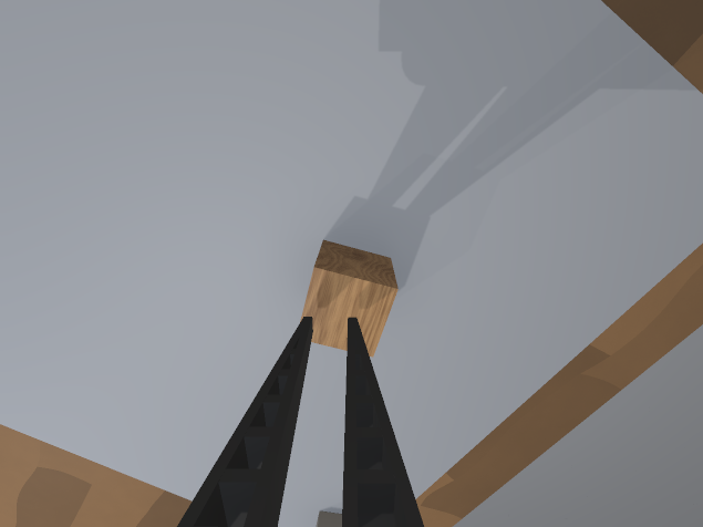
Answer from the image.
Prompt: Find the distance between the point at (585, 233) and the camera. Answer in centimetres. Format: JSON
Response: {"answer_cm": 18.5}

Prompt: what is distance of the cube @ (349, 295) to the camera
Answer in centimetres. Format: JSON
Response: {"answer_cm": 15.8}

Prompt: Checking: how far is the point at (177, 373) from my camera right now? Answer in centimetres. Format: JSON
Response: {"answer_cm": 23.1}

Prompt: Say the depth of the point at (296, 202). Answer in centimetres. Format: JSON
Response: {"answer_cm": 18.3}

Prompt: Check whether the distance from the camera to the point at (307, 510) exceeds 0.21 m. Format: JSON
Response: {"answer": true}

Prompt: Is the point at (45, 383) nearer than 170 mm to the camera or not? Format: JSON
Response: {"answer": false}

